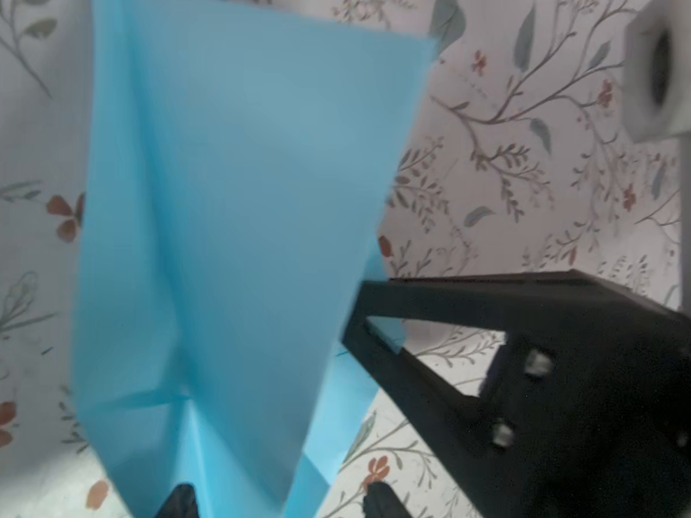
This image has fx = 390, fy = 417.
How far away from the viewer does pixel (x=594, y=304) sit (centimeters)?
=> ~10.2 centimeters
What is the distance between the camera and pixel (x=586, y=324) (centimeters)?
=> ~10.1 centimeters
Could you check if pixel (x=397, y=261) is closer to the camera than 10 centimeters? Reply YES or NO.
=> NO
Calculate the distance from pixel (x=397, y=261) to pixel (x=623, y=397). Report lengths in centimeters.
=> ~8.8 centimeters
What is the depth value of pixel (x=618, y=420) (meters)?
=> ~0.100 meters
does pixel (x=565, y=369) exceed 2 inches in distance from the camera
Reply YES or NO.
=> YES
